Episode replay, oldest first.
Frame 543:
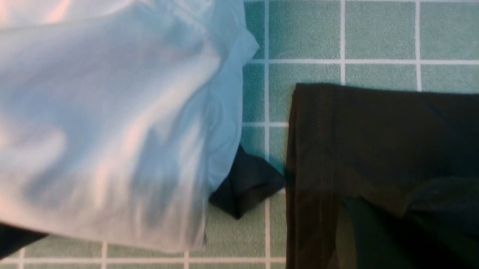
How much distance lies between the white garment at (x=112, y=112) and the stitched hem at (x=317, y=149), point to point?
Roughly 11.8 cm.

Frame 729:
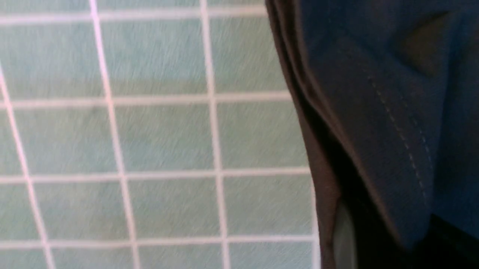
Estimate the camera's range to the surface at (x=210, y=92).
Looks like 15.3 cm.

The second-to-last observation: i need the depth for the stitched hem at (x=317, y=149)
It's about 19.7 cm away.

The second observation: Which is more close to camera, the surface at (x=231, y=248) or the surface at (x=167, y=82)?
The surface at (x=167, y=82) is nearer the lens.

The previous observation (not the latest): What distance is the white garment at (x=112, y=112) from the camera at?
Close to 12.5 cm.

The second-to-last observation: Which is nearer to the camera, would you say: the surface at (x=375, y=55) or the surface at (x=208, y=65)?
Should be the surface at (x=208, y=65).

